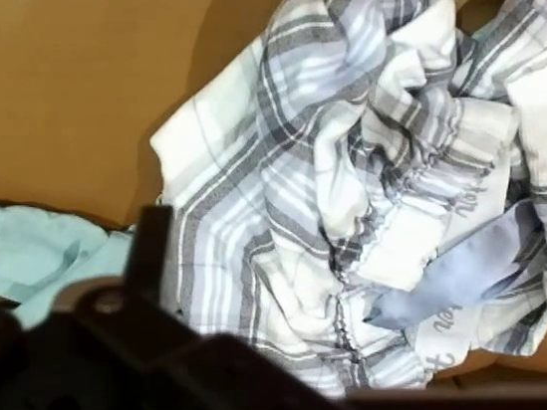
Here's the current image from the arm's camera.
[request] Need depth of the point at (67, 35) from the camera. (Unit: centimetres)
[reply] 38.8 cm
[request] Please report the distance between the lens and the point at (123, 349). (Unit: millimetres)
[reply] 104 mm
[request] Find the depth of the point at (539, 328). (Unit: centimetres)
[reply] 49.0 cm
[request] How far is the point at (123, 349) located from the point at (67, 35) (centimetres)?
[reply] 31.9 cm
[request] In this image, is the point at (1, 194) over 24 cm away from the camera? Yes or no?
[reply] Yes
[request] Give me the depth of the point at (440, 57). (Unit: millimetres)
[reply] 392 mm
